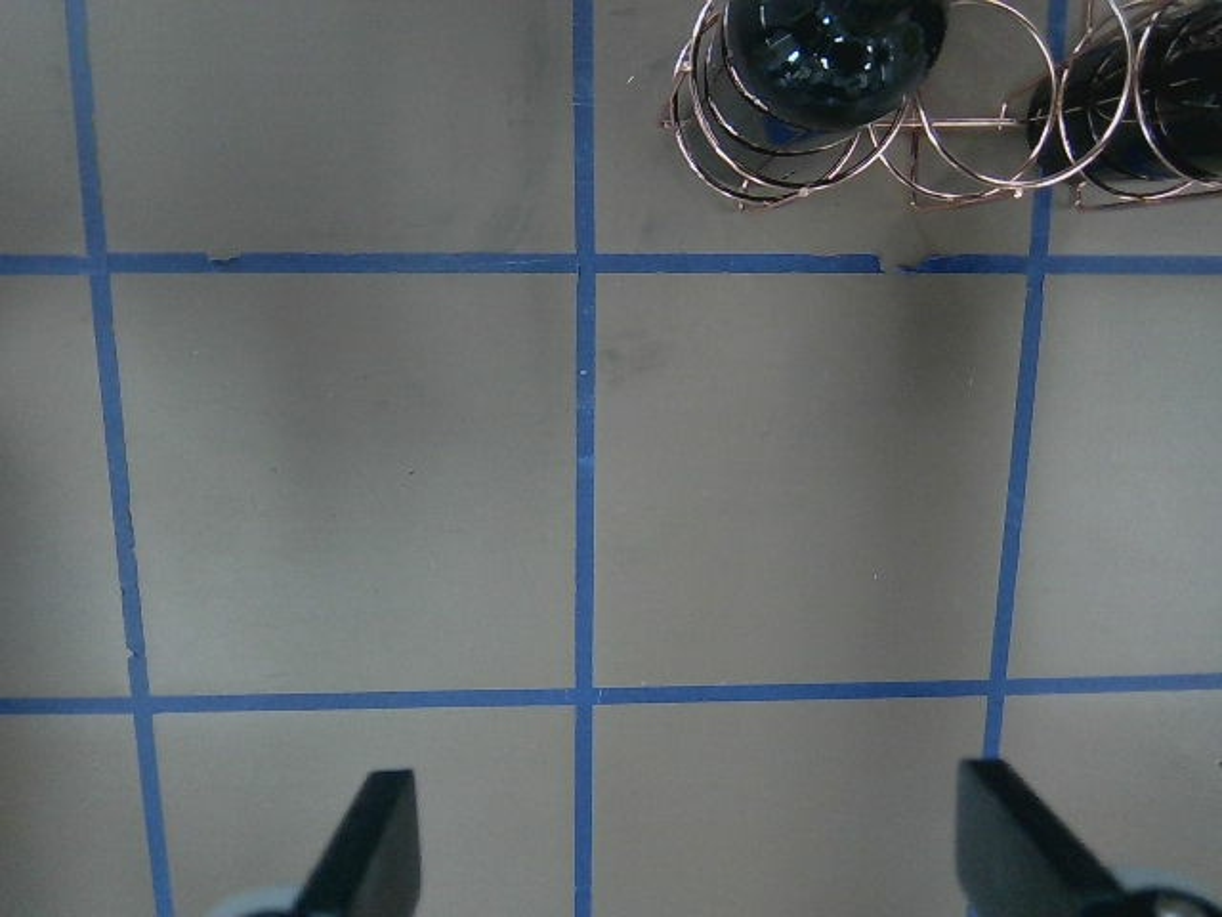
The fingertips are 32cm off the table.
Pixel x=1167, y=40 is 12cm above the table.
